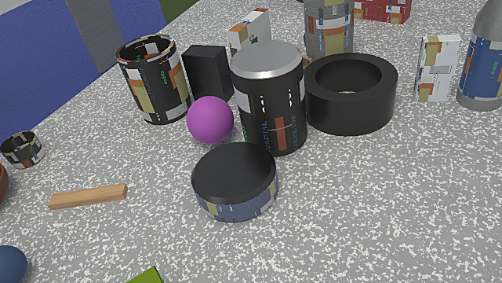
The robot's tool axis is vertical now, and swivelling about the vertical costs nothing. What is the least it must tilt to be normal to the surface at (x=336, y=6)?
~90 degrees
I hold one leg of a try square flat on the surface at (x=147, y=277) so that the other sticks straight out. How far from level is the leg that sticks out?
~90 degrees
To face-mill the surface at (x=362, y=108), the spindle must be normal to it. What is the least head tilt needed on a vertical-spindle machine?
~90 degrees
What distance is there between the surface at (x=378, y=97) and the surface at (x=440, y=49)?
~9.0 centimetres
